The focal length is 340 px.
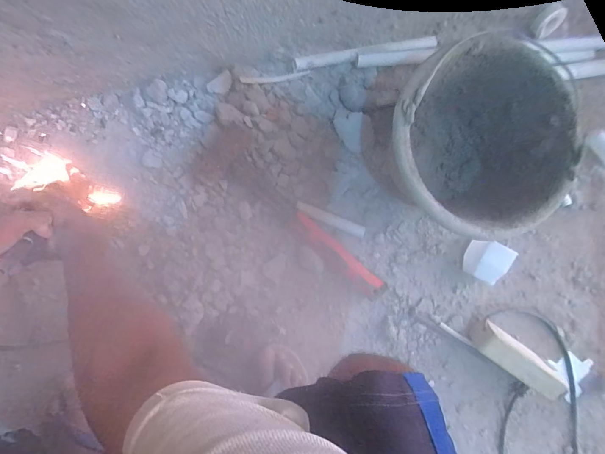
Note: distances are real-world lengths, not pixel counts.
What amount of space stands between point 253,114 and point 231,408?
46.1 cm

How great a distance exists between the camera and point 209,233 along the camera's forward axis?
56.9 cm

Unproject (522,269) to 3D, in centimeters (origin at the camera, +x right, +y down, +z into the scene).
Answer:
(39.7, 7.6, 61.0)

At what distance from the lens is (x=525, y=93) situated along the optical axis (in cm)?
48.1

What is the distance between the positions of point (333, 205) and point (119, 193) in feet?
1.211

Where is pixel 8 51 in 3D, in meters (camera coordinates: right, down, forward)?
(-0.349, -0.209, 0.401)

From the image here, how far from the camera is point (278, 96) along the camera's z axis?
0.571 m

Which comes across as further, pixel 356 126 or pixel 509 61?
pixel 356 126

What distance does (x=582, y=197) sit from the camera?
0.596 meters

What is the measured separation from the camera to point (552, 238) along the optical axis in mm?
611

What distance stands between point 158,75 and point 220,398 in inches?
19.20

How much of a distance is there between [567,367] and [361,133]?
1.886ft

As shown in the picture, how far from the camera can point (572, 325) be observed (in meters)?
0.621

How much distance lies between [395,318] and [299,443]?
0.442 m

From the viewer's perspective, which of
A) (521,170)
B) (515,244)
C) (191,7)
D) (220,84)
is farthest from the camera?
(515,244)

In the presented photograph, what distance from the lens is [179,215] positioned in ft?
1.851

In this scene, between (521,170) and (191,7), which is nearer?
(191,7)

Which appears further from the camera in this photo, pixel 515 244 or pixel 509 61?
pixel 515 244

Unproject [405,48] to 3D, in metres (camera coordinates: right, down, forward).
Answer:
(0.167, -0.290, 0.548)

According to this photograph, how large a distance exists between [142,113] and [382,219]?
0.445 m

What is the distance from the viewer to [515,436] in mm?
610

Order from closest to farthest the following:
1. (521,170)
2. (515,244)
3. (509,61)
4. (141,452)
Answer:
(141,452) → (509,61) → (521,170) → (515,244)

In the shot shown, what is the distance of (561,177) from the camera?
1.443 feet
